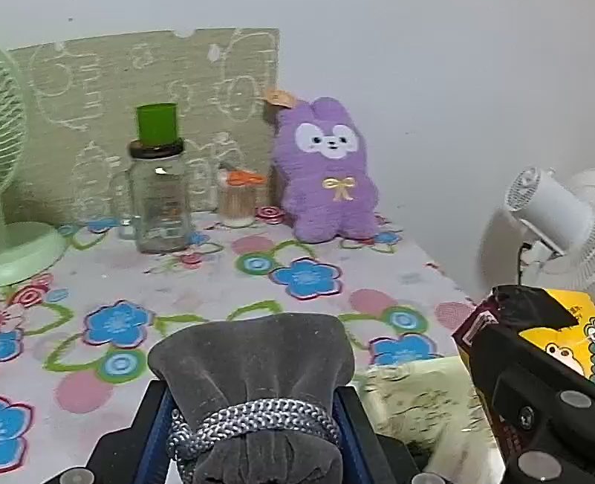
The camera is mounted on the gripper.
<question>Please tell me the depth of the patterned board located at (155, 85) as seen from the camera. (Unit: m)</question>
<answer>0.627 m from the camera.</answer>
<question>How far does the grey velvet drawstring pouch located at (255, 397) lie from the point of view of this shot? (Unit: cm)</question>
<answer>It's roughly 9.7 cm from the lens.</answer>
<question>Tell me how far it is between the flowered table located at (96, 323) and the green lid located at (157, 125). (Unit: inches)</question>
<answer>About 9.8 in apart.</answer>
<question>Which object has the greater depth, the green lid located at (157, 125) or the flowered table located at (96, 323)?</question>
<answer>The green lid is farther.</answer>
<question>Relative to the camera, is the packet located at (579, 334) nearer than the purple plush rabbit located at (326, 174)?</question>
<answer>yes</answer>
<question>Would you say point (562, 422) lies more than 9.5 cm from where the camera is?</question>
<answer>no</answer>
